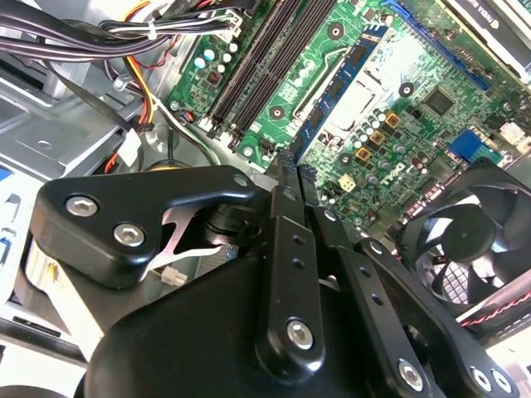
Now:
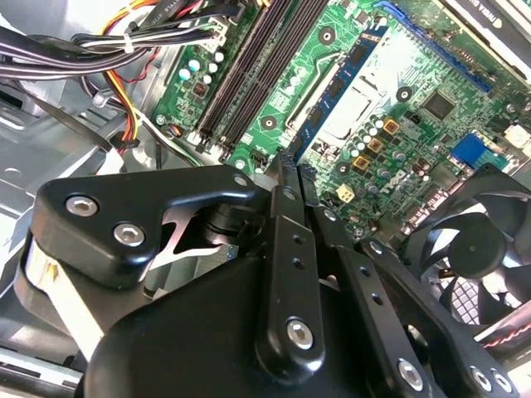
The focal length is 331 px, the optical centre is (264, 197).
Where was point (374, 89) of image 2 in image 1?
[378, 84]
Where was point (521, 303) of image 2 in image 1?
[506, 283]
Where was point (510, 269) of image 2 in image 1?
[498, 253]
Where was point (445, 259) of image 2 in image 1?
[438, 246]
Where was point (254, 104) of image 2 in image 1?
[264, 94]
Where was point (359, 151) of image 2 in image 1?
[362, 143]
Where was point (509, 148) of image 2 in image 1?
[503, 145]
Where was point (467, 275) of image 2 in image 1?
[458, 259]
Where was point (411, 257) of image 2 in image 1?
[407, 244]
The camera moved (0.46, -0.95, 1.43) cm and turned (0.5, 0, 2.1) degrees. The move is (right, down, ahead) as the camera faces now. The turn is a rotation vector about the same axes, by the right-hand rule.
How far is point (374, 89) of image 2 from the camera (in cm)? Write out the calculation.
In image 1: (378, 84)
Lens distortion: small
With the camera's turn undone = (378, 84) rotated by (-0.5, 0, -2.1) degrees = (374, 83)
Disparity in y = 83 - 89 = -6 px, too small to triangulate
Depth by eye ≈ 24.3 cm
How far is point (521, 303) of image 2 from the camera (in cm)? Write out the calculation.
In image 1: (506, 283)
Lens distortion: small
With the camera's turn undone = (506, 283) rotated by (-0.5, 0, -2.1) degrees = (510, 277)
Disparity in y = 277 - 303 = -26 px
Pixels from centre = 277 - 197 = 80 px
Depth = (focal length · move down - pixels from centre · move ahead) / disparity = (331 · (-0.95) - 80 · 1.43) / (-26) = (-314.45 - 114.4) / (-26) = -428.85 / (-26) = 16.5 cm
